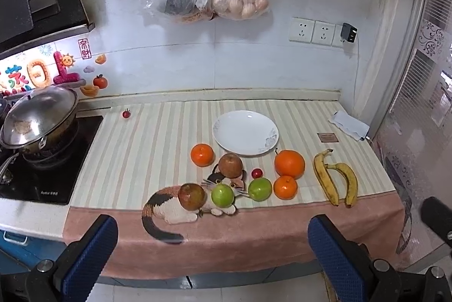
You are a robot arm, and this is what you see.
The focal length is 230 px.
When the striped cream cloth @ (x=137, y=156) is dragged toward the photo's centre, which side of it trails, right or left? Answer: left
Suppose the left side of the image were blacked out. Would the part of the striped cream cloth @ (x=137, y=156) be hidden? Answer: yes
